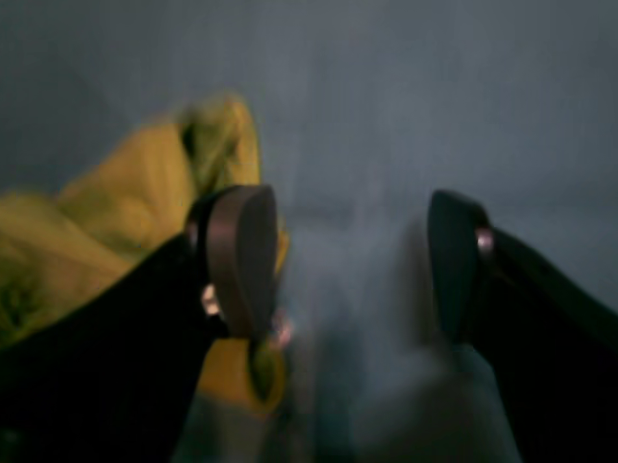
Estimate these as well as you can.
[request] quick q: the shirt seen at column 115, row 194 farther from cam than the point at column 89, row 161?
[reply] No
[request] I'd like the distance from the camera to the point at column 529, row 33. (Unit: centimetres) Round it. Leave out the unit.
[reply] 12
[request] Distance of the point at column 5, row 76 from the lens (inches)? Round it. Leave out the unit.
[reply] 15
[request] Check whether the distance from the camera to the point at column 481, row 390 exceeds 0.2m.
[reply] No
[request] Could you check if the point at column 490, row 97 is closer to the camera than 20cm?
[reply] Yes
